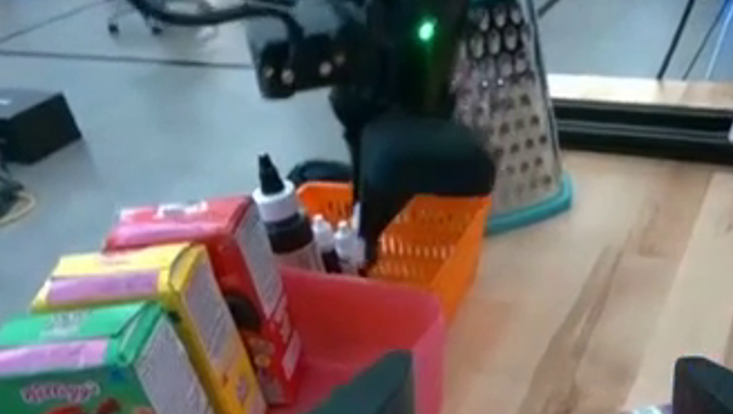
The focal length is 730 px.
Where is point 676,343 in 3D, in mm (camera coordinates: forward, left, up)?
(415, -189, -83)

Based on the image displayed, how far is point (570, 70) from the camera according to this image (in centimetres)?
298.3

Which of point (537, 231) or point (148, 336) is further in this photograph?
point (537, 231)

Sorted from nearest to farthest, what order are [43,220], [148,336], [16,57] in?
[148,336]
[43,220]
[16,57]

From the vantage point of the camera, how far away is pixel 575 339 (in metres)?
0.44

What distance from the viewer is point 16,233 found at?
105.63 inches

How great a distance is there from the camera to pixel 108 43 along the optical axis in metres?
4.52

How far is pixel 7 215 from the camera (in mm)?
2801

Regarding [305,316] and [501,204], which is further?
[501,204]

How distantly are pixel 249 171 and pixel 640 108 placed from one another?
7.276 feet

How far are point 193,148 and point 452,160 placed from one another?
9.163 feet

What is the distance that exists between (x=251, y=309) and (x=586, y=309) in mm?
214

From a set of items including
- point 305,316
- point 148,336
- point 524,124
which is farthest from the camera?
point 524,124

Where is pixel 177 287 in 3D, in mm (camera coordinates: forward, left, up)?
(351, 86, -38)

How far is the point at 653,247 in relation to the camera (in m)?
0.50

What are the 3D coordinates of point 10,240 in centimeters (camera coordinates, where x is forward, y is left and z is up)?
(266.0, 119.2, -12.1)

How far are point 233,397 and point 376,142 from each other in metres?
0.16

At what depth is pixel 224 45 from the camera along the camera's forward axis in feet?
13.65

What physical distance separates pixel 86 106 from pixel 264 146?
47.13 inches

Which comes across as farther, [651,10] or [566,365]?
[651,10]

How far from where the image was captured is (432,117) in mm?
394

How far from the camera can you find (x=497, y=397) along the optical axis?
0.41 m

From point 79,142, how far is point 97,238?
903mm
